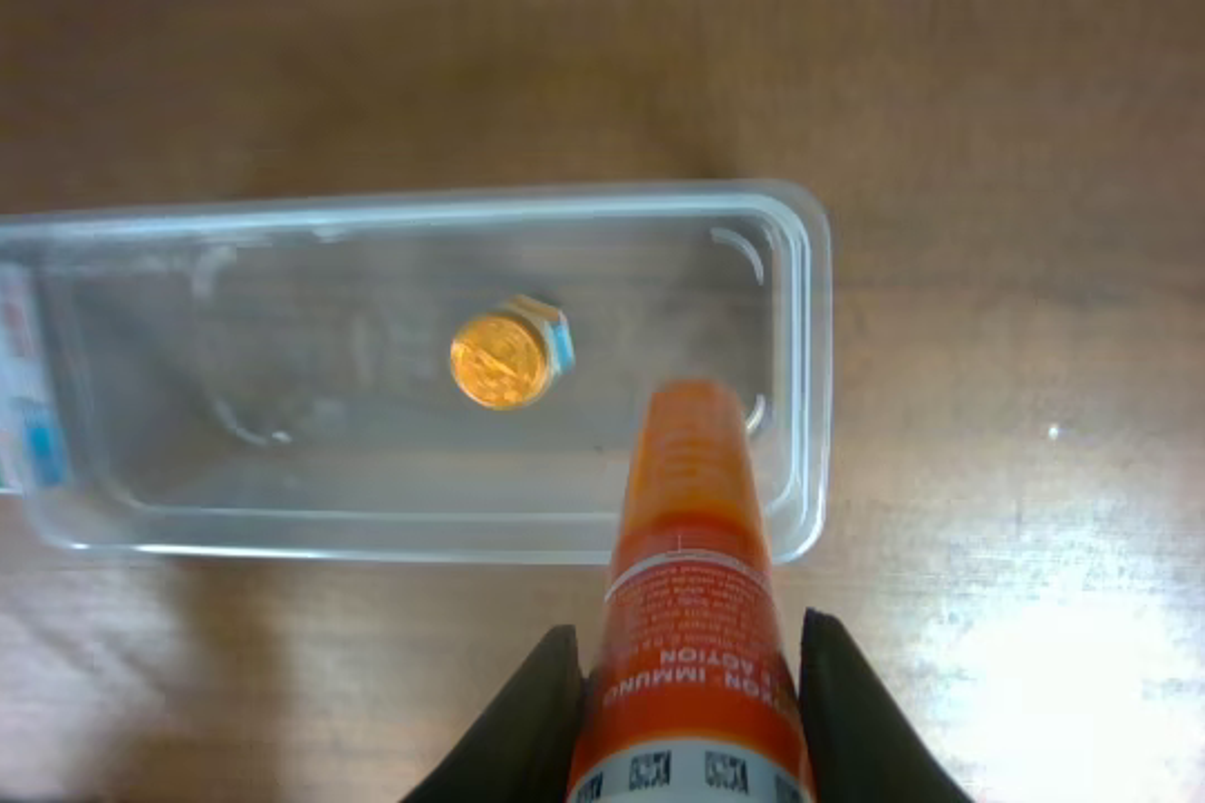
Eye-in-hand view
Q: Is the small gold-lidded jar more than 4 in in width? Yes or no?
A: no
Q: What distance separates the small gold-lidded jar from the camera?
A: Maybe 11.7 in.
